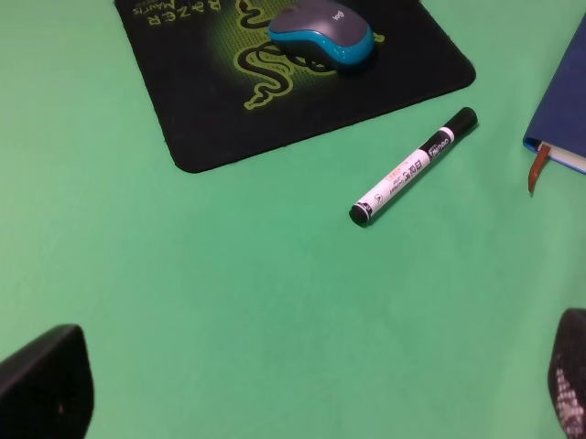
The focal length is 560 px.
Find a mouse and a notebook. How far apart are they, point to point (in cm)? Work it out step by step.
Mouse: at (324, 32), depth ≈ 48.0 cm
Notebook: at (556, 128), depth ≈ 45.0 cm
Gap across the image ≈ 20.3 cm
Depth gap = 48.0 - 45.0 = 3.0 cm
Distance = sqrt(gap across the image^2 + depth gap^2) = sqrt(20.3^2 + 3.0^2) = 20.5 cm
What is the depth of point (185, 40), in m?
0.52
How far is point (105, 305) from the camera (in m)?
0.38
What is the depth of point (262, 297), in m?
0.38
